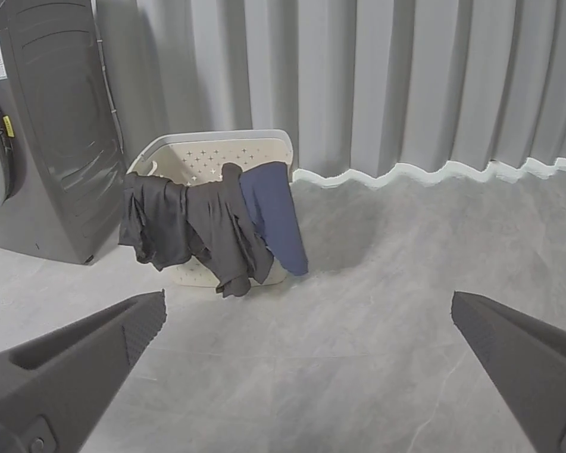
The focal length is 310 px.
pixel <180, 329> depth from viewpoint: 0.771 meters
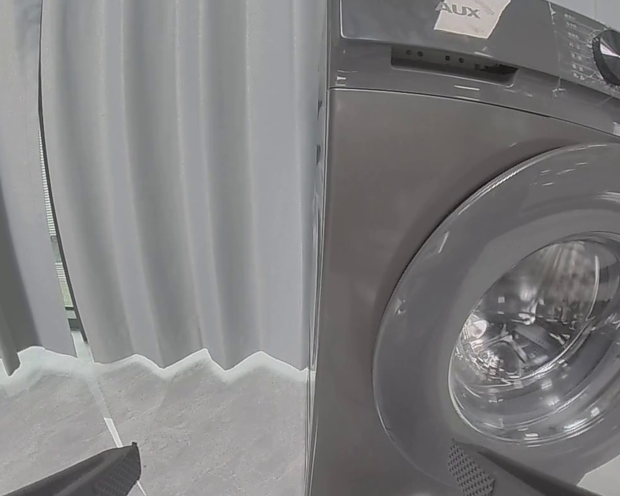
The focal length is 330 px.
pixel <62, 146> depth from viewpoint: 0.725 meters
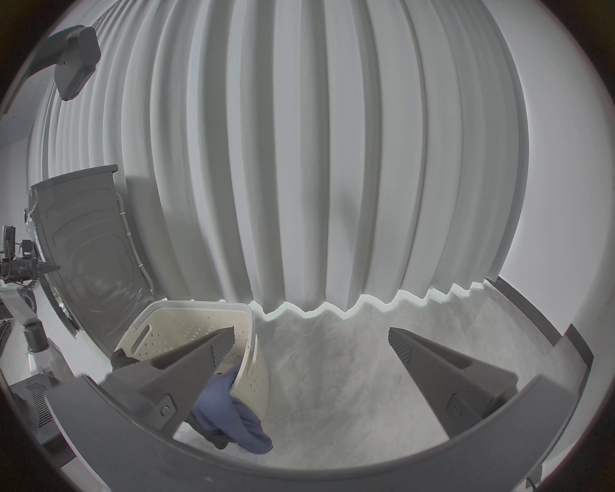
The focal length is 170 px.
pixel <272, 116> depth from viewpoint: 0.529 meters
